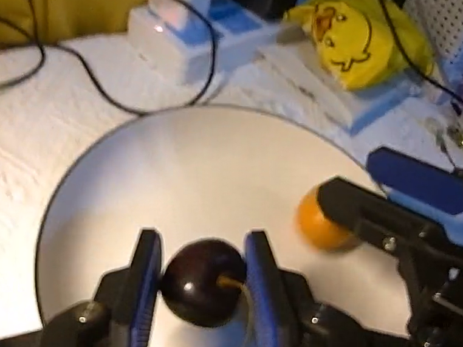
Input: What depth direction, closer to the camera or farther from it, takes the plate near (141, 152) to the cherry? Format: JSON
Output: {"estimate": "closer"}
Input: Can you tell me if the cherry is too wide for a gripper that opens to 52 millimeters? Format: JSON
Output: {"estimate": false}
Input: In the image, should the plate near (141, 152) move up or down to reach the cherry? Format: JSON
Output: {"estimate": "down"}
